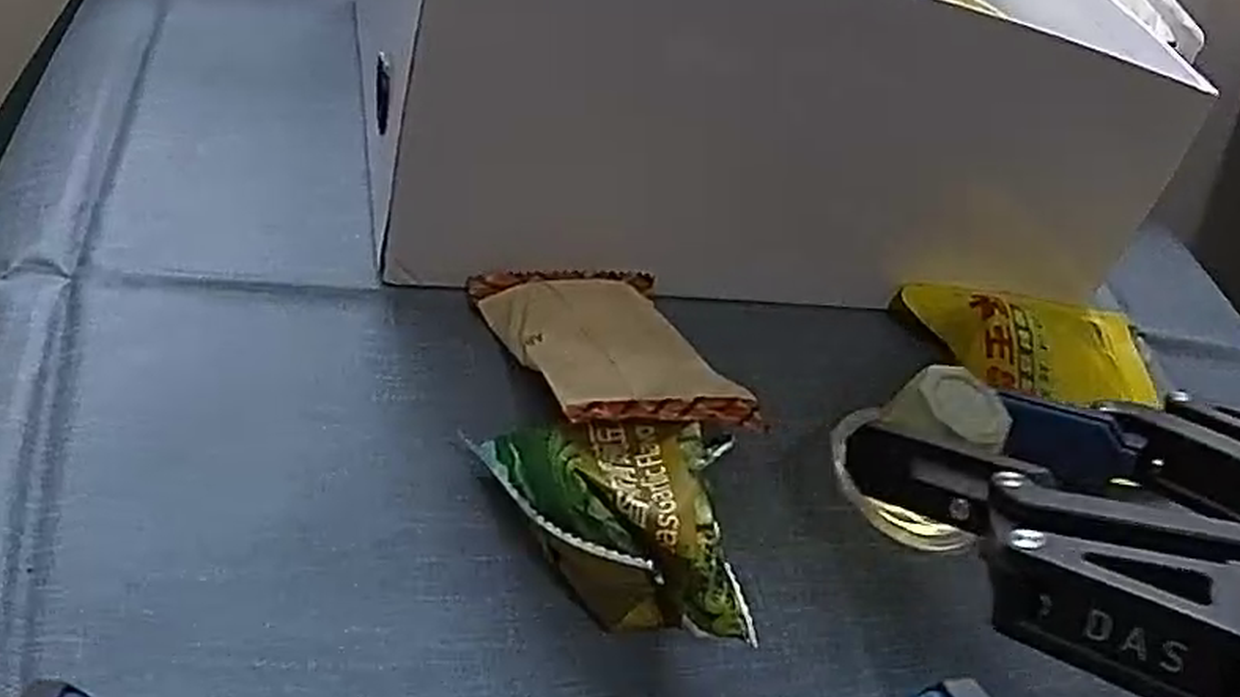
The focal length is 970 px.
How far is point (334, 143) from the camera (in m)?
0.331
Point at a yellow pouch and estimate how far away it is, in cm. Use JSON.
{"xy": [1020, 345], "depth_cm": 29.8}
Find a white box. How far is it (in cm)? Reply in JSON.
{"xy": [645, 40], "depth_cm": 23.4}
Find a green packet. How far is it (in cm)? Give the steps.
Location: (609, 494)
Edges: (595, 423), (624, 629)
Size in pixels = √((624 − 595)² + (629 − 423)²) = 208 px
Real size ≈ 4.8 cm
Distance = focal length × real size ÷ size in pixels = 970 × 4.8 ÷ 208 = 22.4 cm
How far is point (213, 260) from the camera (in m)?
0.279
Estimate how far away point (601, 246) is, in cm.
28.7
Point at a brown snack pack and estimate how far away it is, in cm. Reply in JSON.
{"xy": [609, 359], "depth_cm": 24.5}
